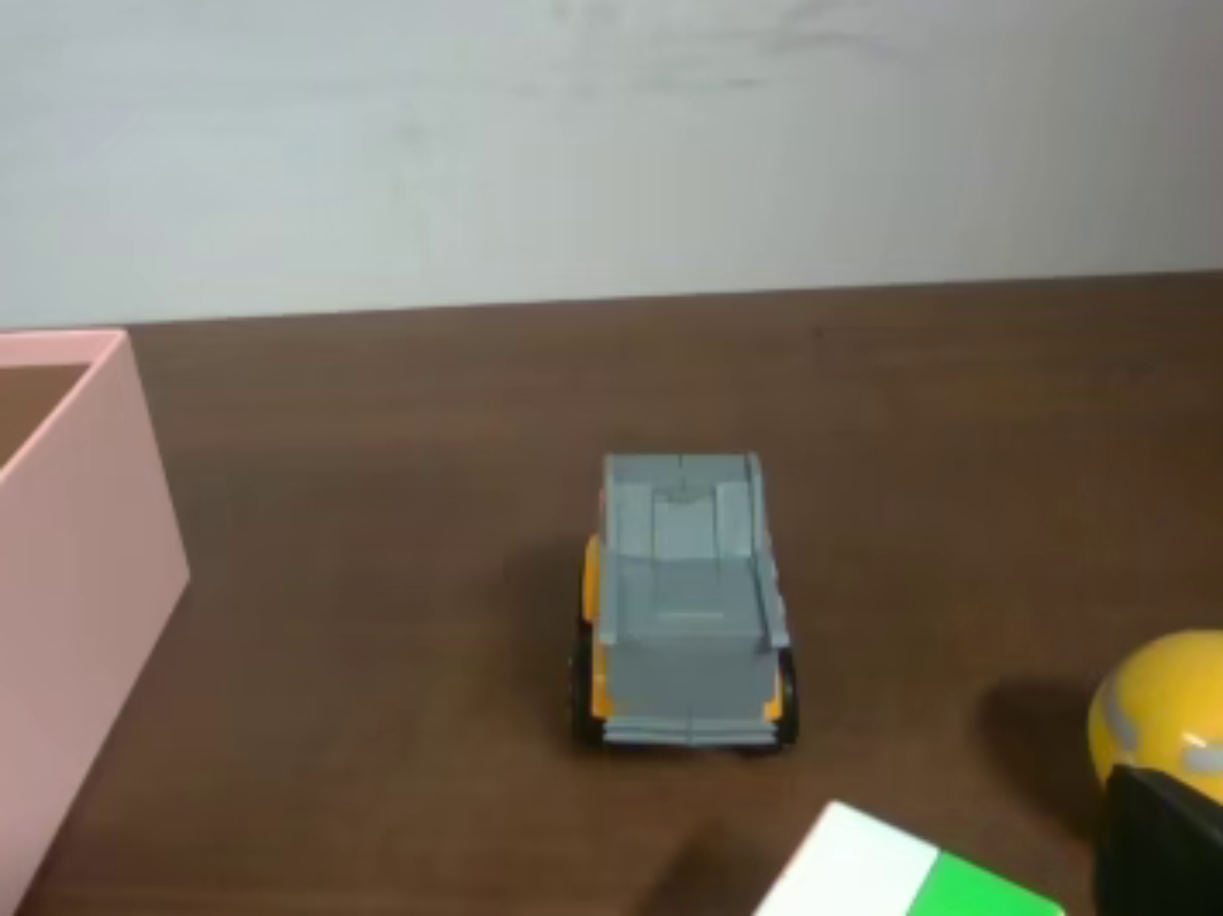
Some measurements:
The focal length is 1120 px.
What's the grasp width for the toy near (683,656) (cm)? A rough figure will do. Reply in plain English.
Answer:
In reality, the toy near (683,656) is 5 centimetres wide.
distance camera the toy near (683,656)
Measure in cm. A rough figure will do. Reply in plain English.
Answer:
In camera coordinates, the toy near (683,656) has a depth of 29 centimetres.
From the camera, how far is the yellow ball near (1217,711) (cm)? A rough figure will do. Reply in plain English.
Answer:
The yellow ball near (1217,711) lies at roughly 26 centimetres from the camera.
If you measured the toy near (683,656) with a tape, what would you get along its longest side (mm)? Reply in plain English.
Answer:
The physical length of the toy near (683,656) comes to roughly 80 millimetres.
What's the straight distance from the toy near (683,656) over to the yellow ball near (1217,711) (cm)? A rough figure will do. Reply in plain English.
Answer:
A straight line from the toy near (683,656) to the yellow ball near (1217,711) would be 12 centimetres long.
